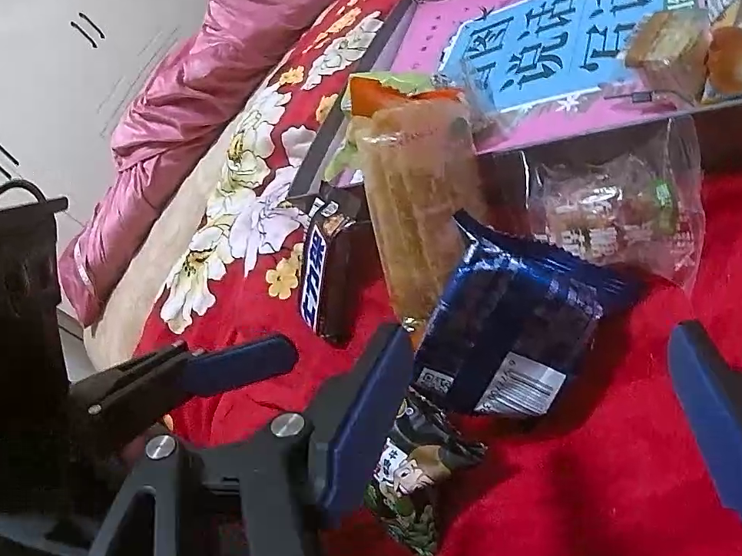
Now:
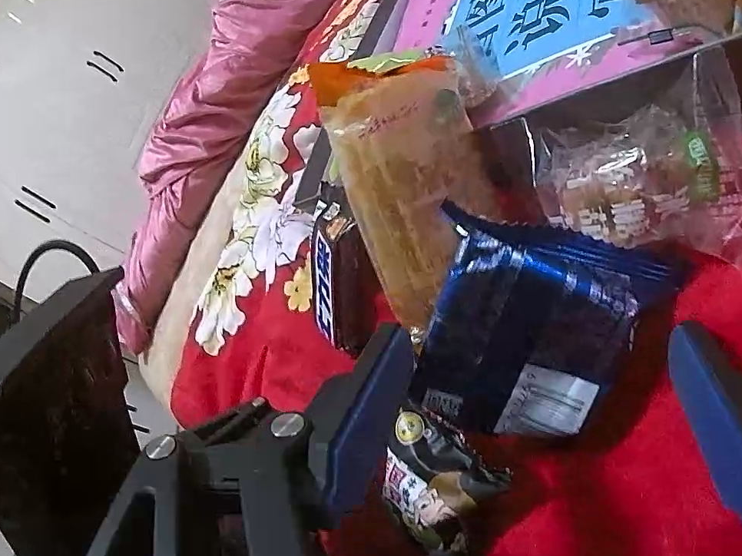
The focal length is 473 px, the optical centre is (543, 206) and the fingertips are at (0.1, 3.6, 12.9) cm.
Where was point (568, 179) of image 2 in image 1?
[557, 205]
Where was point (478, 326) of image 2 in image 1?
[475, 317]
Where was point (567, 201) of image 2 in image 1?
[553, 223]
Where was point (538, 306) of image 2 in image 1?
[525, 305]
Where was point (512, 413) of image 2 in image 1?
[492, 394]
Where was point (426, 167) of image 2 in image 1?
[439, 181]
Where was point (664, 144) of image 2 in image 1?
[637, 187]
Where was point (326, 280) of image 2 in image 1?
[318, 271]
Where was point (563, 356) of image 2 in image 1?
[540, 348]
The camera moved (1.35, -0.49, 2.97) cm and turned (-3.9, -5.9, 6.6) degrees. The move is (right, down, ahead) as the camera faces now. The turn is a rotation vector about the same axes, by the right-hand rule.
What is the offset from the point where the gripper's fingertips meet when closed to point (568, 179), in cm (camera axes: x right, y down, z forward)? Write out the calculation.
Same point in image 1: (557, 205)
Lens distortion: small
Corrected for the turn = (557, 205) rotated by (3.9, 5.9, -6.6) degrees = (604, 168)
Disparity in x = 604 - 568 = 36 px
Pixels from centre = 604 - 543 = 61 px
Depth = (focal length × move right - pixels from centre × move ahead) / disparity = (473 × 1.35 - 61 × 2.97) / 36 = (638.55 - 181.17) / 36 = 457.38 / 36 = 12.7 cm
Right of the camera = (x - centre x) × depth / focal length = (568 - 543) × 12.7 / 473 = 0.7 cm
Down from the camera = (y - centre y) × depth / focal length = (179 - 206) × 12.7 / 473 = -0.7 cm
Offset = (right, down, depth) - fingertips = (0.7, -0.7, 12.7) - (0.1, 3.6, 12.9) = (0.6, -4.3, -0.2) cm
Between the fingers? no
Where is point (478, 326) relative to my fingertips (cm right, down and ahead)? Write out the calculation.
Same point in image 1: (475, 317)
Lens distortion: small
Corrected for the turn = (475, 317) rotated by (3.9, 5.9, -6.6) degrees = (536, 287)
Disparity in x = 536 - 478 = 58 px
Pixels from centre = 536 - 543 = -7 px
Depth = (focal length × move right - pixels from centre × move ahead) / disparity = (473 × 1.35 - (-7) × 2.97) / 58 = (638.55 - (-20.79)) / 58 = 659.34 / 58 = 11.4 cm
Right of the camera = (x - centre x) × depth / focal length = (478 - 543) × 11.4 / 473 = -1.6 cm
Down from the camera = (y - centre y) × depth / focal length = (326 - 206) × 11.4 / 473 = 2.9 cm
Offset = (right, down, depth) - fingertips = (-1.6, 2.9, 11.4) - (0.1, 3.6, 12.9) = (-1.7, -0.7, -1.5) cm
Between the fingers? maybe
